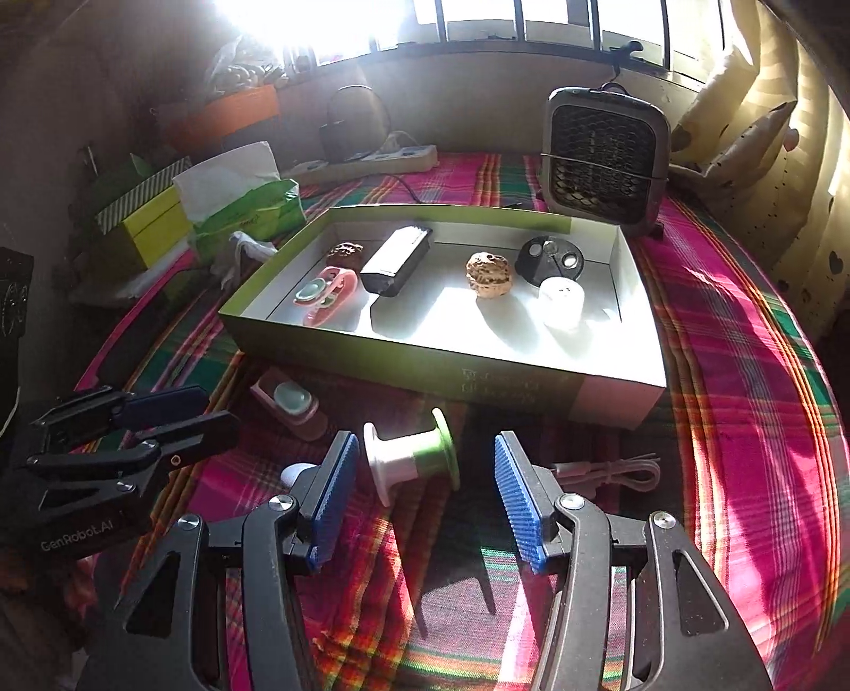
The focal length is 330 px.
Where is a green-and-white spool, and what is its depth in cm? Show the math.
Pixel: (411, 462)
Opposite edges: (370, 467), (454, 445)
Size in pixels = sqrt((454 - 370)^2 + (467 - 445)^2) = 87 px
Physical size: about 3.0 cm
Distance = focal length * physical size / size in pixels = 330 * 3.0 / 87 = 11.4 cm
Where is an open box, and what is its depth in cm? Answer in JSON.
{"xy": [340, 340], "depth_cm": 14.7}
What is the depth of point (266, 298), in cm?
21.1
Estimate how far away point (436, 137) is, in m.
0.513
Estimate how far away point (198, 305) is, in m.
0.255
